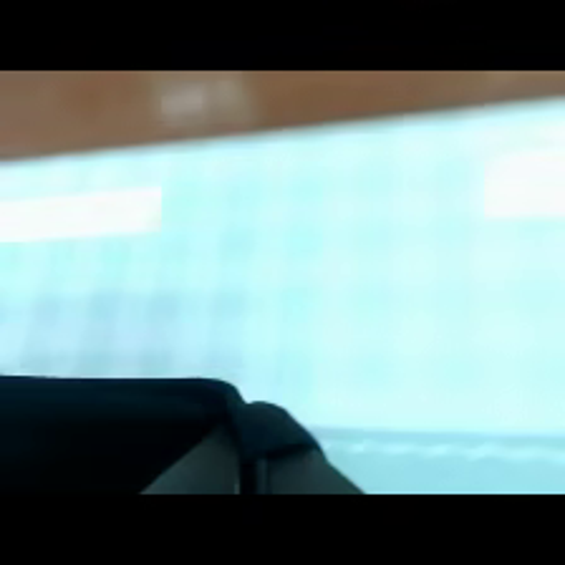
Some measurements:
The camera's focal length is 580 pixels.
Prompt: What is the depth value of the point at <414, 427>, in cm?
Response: 52.7 cm from the camera.

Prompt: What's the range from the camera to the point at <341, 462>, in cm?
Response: Estimated at 53.5 cm.

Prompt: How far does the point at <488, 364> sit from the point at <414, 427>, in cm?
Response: My estimate is 8.8 cm.

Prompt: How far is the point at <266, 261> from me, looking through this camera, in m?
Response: About 0.632 m from the camera.

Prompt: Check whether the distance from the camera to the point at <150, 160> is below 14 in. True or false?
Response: false

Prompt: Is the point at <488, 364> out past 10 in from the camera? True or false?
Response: true

